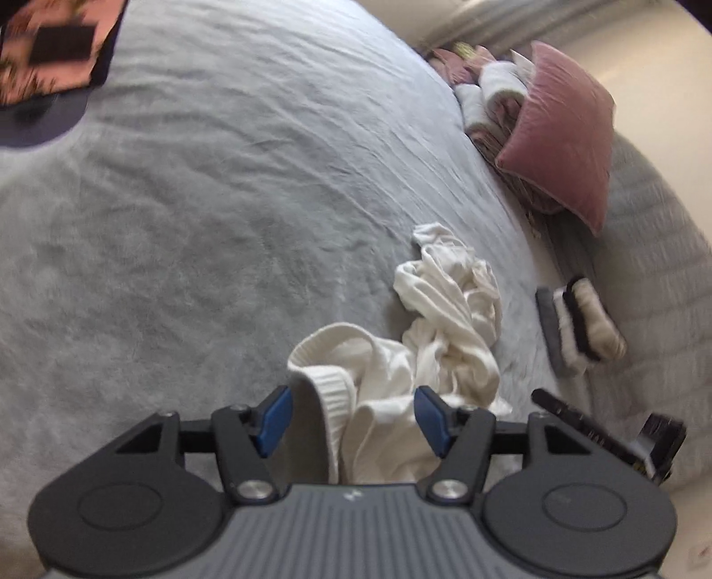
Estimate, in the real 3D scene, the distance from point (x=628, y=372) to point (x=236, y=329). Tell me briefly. Just about 105.8cm.
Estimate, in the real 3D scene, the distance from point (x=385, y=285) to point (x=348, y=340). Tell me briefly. Just about 11.5cm.
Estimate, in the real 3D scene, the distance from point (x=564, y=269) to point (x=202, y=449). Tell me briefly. Just about 124.6cm.
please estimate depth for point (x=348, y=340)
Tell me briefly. Approximately 17.9cm.
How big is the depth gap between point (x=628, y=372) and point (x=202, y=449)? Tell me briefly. It's 63.8cm farther away.
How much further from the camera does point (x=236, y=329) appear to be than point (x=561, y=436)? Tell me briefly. It's 9.4cm deeper.
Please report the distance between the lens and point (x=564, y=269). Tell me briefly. Roughly 101.4cm from the viewpoint.
